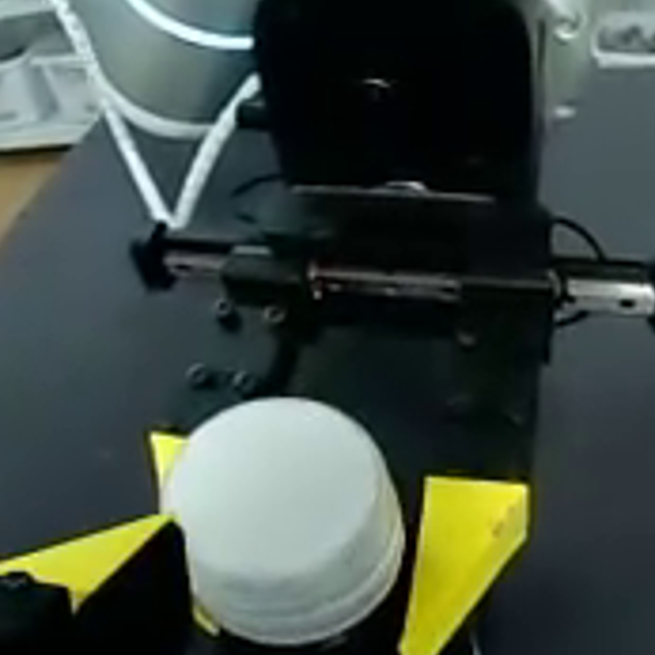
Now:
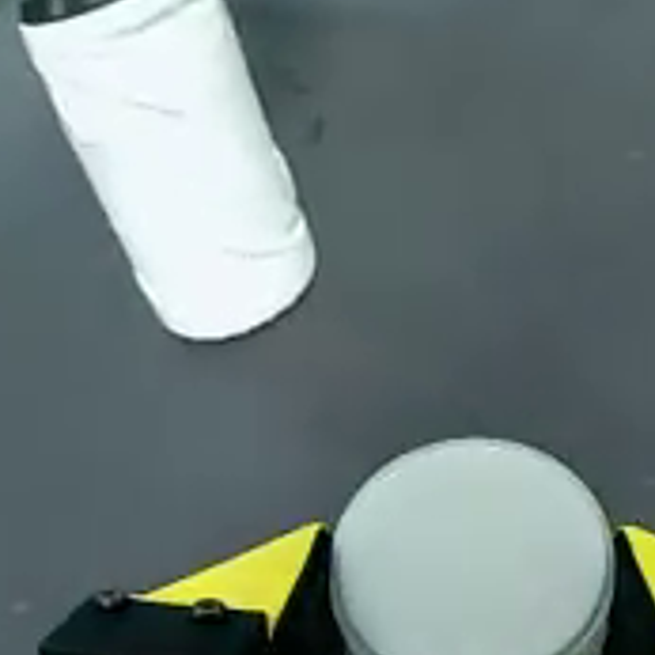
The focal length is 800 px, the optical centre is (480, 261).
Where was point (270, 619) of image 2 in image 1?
on the gripper
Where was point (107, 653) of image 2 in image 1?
on the gripper
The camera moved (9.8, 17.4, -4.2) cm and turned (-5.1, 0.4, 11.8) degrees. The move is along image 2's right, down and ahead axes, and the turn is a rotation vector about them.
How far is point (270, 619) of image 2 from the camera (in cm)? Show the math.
Same point in image 1: it moves with the camera, so can't triangulate
Depth by eye: about 8.6 cm
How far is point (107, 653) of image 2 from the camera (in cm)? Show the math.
Same point in image 1: it moves with the camera, so can't triangulate
Depth by eye: about 7.2 cm
